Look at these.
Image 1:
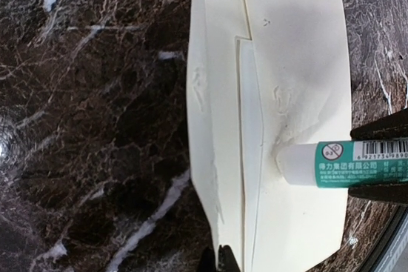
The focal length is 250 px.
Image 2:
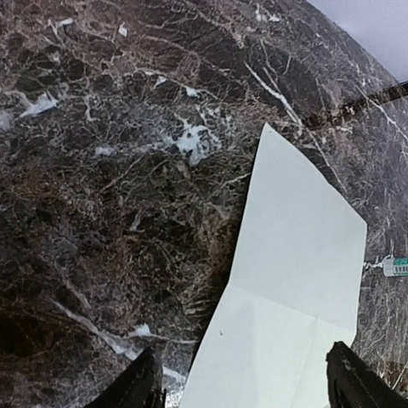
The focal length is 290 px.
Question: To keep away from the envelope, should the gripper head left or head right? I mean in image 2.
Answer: Left

